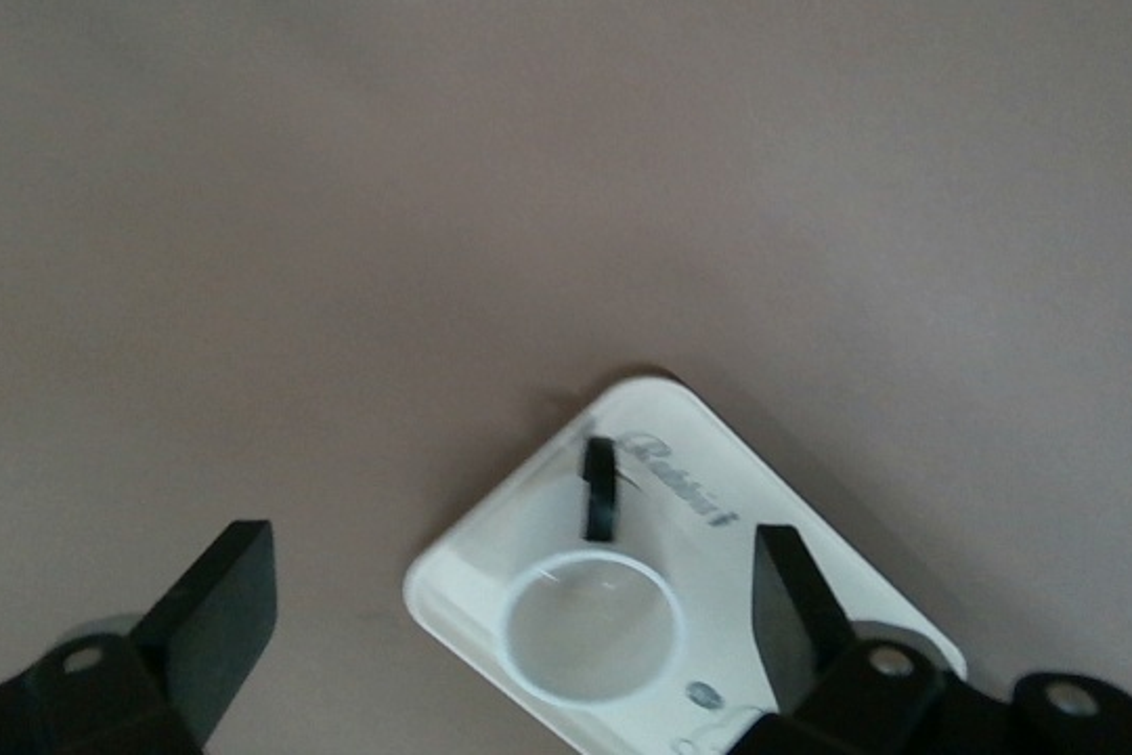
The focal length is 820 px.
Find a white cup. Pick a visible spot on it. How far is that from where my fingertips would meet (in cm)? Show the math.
Where the fingertips would meet: pixel (513, 567), depth: about 16.4 cm
White cup: pixel (592, 630), depth: about 44.4 cm
Forward = object depth - fingertip depth = 44.4 - 16.4 = 28.0 cm
Right of the fingertips: about 2.6 cm
Down from the fingertips: about 14.1 cm
Distance = sqrt(forward^2 + right^2 + down^2) = sqrt(28.0^2 + 2.6^2 + 14.1^2) = 31.5 cm
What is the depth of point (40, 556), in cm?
48.9
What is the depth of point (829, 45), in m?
0.408
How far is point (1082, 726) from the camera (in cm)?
9.1
